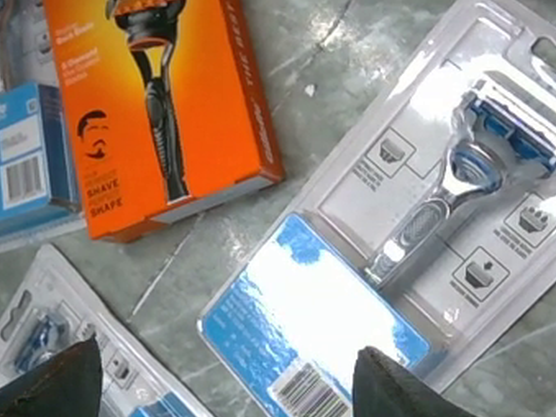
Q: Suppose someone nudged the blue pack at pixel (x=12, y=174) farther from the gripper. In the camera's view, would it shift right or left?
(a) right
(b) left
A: b
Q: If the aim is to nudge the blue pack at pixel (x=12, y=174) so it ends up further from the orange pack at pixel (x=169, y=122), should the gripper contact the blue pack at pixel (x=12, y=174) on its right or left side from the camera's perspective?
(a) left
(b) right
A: b
